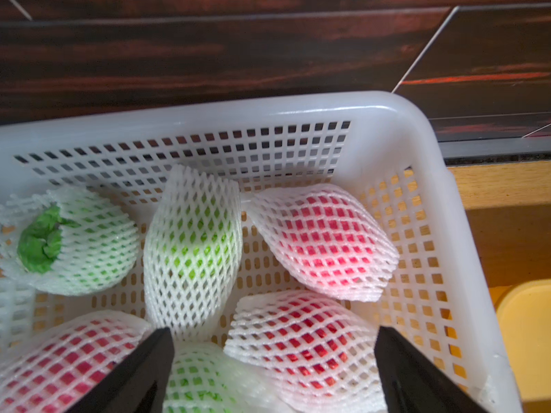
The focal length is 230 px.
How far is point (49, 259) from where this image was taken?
15.5 centimetres

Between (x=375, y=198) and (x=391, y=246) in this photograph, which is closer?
(x=391, y=246)

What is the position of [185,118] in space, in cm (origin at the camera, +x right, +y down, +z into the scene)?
(-6.2, -5.6, 15.7)

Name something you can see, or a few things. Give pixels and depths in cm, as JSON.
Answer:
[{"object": "white basket", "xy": [288, 107], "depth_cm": 16.2}]

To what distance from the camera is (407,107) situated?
0.166 m

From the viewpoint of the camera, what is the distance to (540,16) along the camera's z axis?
13.1 cm

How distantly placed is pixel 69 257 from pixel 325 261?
0.593 feet

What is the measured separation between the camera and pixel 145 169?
0.622 ft

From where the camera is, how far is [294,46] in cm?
13.6

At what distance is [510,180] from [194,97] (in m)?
0.357

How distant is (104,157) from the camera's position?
6.51 inches

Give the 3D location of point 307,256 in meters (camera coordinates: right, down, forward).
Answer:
(0.023, 0.034, 0.166)

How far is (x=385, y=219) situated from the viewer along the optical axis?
0.195 m

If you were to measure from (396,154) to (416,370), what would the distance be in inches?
5.61

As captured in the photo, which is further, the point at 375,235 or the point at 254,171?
the point at 254,171

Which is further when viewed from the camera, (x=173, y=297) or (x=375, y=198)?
(x=375, y=198)

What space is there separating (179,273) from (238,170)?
9.3cm

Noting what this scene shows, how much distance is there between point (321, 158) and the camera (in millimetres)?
204
